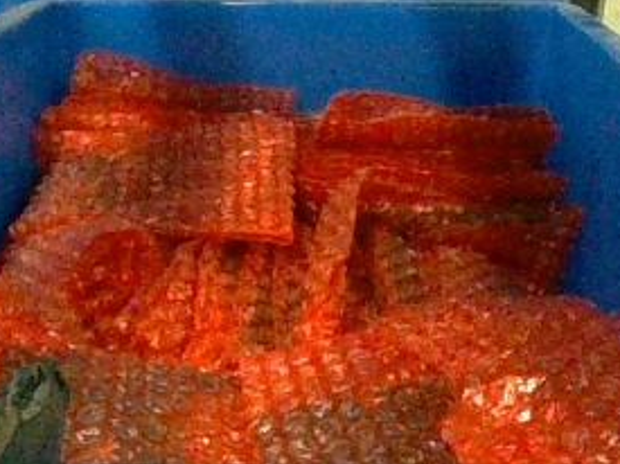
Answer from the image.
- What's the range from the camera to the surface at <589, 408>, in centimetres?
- 28cm
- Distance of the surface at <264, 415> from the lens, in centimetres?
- 31cm
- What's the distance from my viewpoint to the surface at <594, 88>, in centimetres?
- 47cm
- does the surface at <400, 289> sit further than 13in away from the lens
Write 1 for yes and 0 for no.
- 1
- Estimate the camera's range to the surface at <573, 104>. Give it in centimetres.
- 50cm
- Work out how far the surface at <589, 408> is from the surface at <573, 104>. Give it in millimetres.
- 260mm
